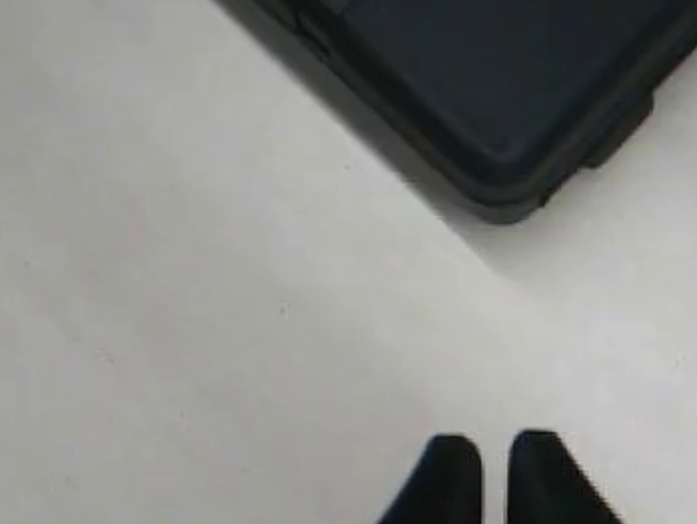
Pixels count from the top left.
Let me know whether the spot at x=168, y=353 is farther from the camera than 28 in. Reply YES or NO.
NO
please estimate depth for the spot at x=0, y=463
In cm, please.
31.8 cm
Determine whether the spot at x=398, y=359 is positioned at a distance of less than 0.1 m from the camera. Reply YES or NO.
NO
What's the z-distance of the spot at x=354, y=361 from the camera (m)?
0.302 m
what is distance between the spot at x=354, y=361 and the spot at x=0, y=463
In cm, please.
11.3 cm
